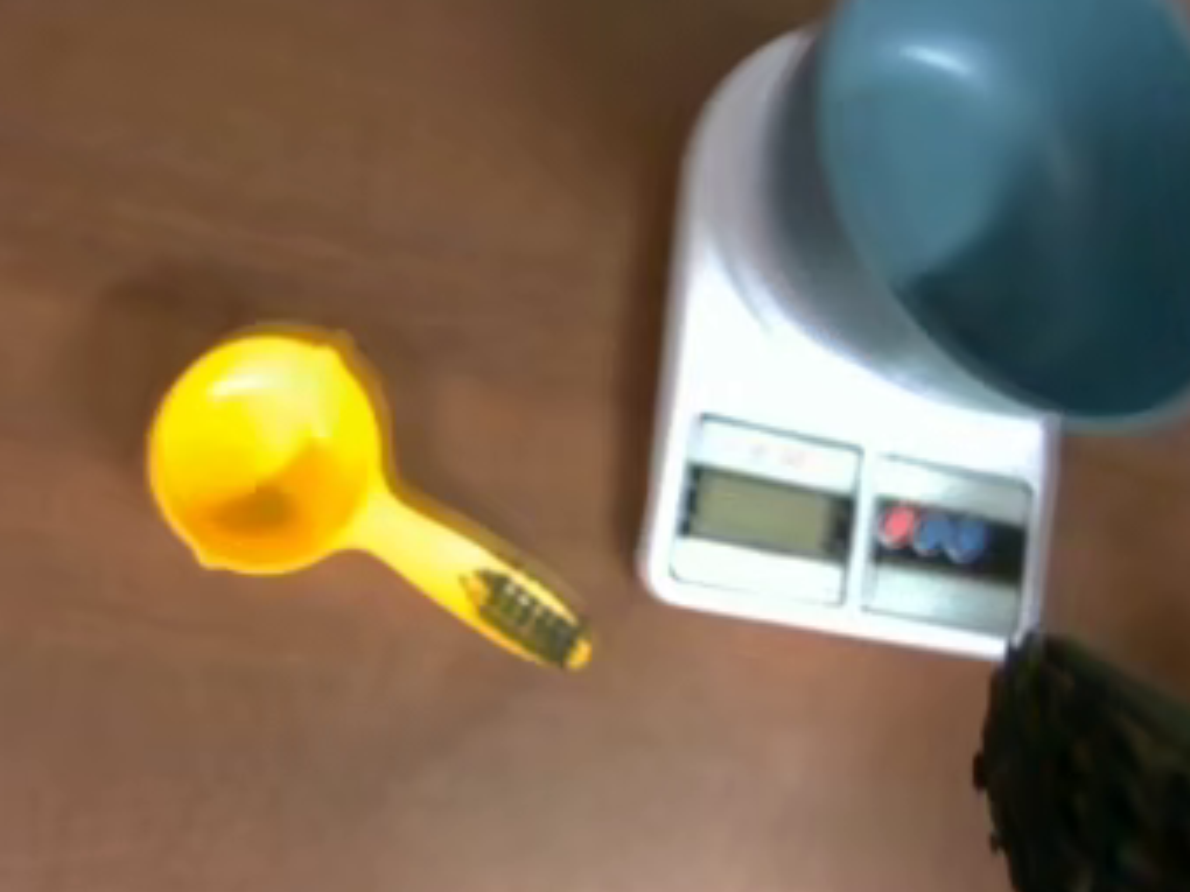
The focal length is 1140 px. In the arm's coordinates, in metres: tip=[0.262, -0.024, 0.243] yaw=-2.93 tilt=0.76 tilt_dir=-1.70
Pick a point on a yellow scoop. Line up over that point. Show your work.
Yellow scoop: pixel (264, 456)
Going straight down, the gripper lands at: (213, 608)
Gap right in the picture ≈ 0.010 m
Gap up in the picture ≈ 0.043 m
Picture right, in the arm's axes = (cos(yaw), sin(yaw)) = (cos(-2.93), sin(-2.93)) = (-0.978, -0.210)
Picture up, in the arm's axes = (-sin(yaw), cos(yaw)) = (0.210, -0.978)
Move = gap right × picture right + gap up × picture up = 0.010 × (-0.978, -0.210) + 0.043 × (0.210, -0.978) = (-0.001, -0.044) m
Target = tip + move = (0.262, -0.024) + (-0.001, -0.044) = (0.261, -0.068) m
Length of the move = √((-0.001)² + (-0.044)²) = 0.044 m
Lined up before moving (within 0.02 m)? 0.044 ≥ 0.02, so no
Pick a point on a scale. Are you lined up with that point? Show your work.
Scale: pixel (848, 491)
Going straight down, the gripper lands at: (213, 608)
Gap right in the picture ≈ 0.210 m
Gap up in the picture ≈ 0.038 m
Picture right, in the arm's axes = (cos(yaw), sin(yaw)) = (cos(-2.93), sin(-2.93)) = (-0.978, -0.210)
Picture up, in the arm's axes = (-sin(yaw), cos(yaw)) = (0.210, -0.978)
Move = gap right × picture right + gap up × picture up = 0.210 × (-0.978, -0.210) + 0.038 × (0.210, -0.978) = (-0.197, -0.081) m
Target = tip + move = (0.262, -0.024) + (-0.197, -0.081) = (0.065, -0.105) m
Length of the move = √((-0.197)² + (-0.081)²) = 0.213 m
Lined up (within 0.02 m)? 0.213 ≥ 0.02, so no
